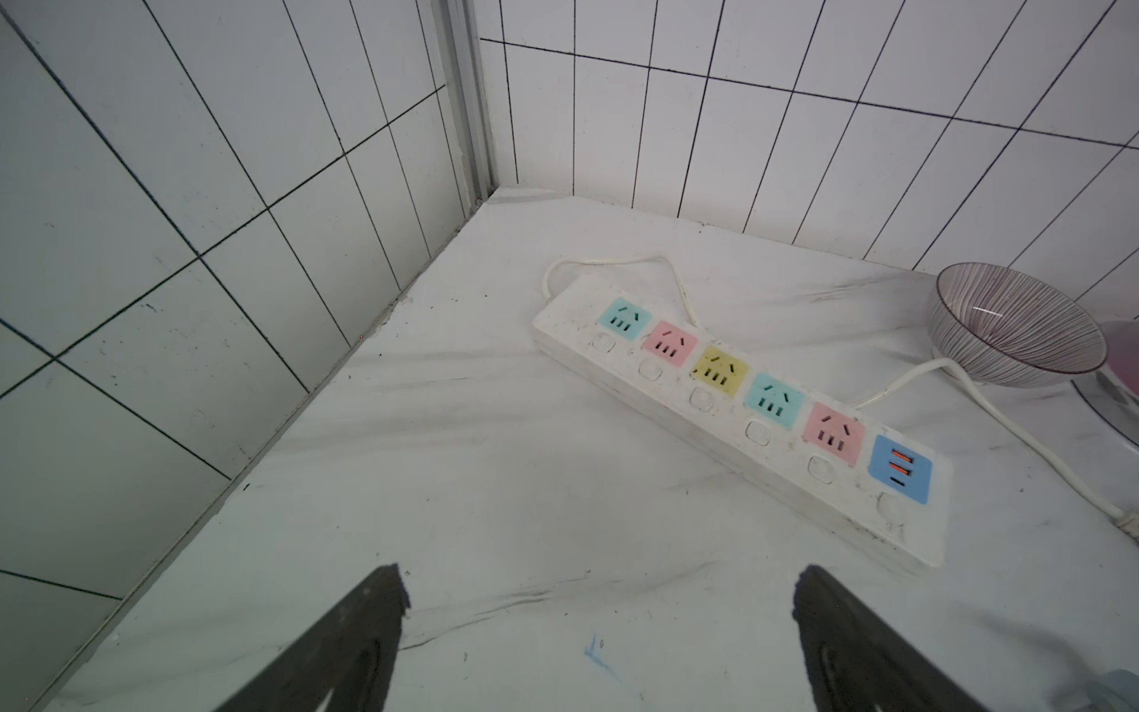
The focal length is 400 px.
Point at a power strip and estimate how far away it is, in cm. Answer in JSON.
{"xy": [864, 480], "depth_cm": 24.9}
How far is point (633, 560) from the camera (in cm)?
24.2
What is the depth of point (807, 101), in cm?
36.4
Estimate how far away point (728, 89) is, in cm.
37.5
